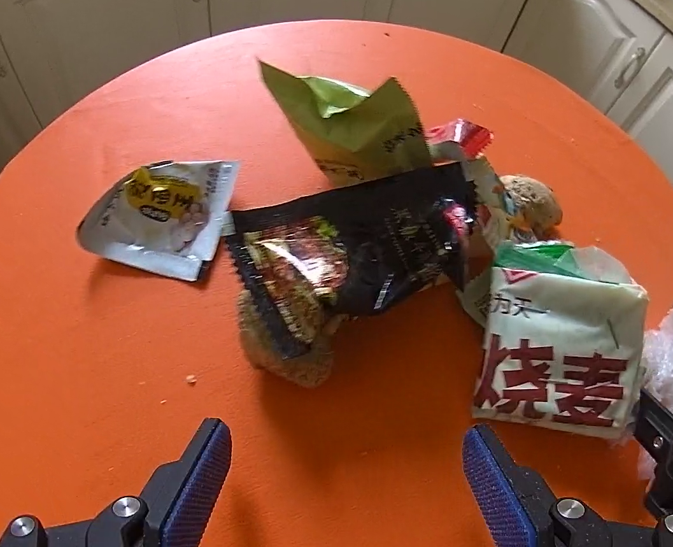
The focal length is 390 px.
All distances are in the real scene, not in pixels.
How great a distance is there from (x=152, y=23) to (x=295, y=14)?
12.23 inches

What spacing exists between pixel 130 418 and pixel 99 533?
0.314 ft

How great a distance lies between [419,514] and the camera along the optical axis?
144 mm

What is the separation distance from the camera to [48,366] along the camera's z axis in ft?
0.506

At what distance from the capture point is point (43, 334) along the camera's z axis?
0.529 feet

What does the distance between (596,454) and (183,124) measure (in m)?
0.305

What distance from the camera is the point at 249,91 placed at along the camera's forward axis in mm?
258

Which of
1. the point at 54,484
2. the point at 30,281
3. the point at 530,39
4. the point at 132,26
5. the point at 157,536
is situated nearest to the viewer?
the point at 157,536

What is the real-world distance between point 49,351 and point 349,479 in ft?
0.502

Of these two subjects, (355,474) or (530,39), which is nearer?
(355,474)

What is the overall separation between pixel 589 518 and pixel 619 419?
8.7cm

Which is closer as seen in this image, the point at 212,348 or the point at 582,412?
the point at 582,412

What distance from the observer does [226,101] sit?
0.250 m

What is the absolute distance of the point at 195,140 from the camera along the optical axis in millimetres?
229

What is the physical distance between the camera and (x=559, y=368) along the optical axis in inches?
5.50

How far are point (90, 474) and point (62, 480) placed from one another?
0.62 inches

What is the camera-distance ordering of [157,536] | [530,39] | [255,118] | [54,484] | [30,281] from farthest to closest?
[530,39] → [255,118] → [30,281] → [54,484] → [157,536]

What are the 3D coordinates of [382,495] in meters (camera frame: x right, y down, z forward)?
(0.019, 0.090, 0.147)

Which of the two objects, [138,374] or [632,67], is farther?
[632,67]

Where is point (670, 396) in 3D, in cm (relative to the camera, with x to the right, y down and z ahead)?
(16.6, 5.4, 14.3)

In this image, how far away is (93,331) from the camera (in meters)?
0.166

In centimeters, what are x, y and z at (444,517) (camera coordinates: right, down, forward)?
(4.5, 10.2, 14.4)

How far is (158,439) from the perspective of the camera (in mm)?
146
